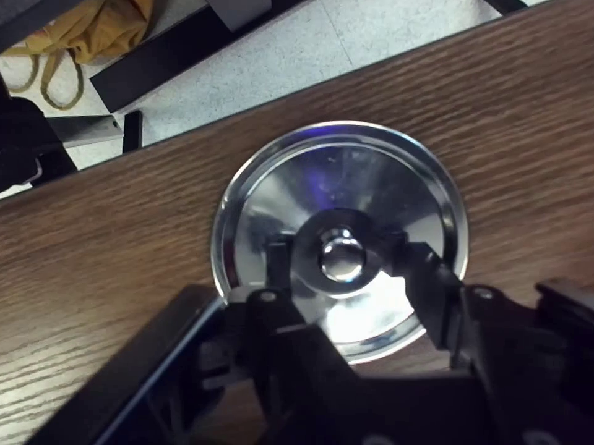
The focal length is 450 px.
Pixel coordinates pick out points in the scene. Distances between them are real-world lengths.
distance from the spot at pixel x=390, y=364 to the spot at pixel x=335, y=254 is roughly 6.2 centimetres
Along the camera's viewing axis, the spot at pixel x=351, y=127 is 16.0 centimetres out.
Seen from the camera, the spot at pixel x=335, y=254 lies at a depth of 16.2 centimetres.
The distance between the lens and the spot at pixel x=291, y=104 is 16.3 centimetres.
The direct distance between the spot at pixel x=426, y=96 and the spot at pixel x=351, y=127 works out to 2.9 centimetres.
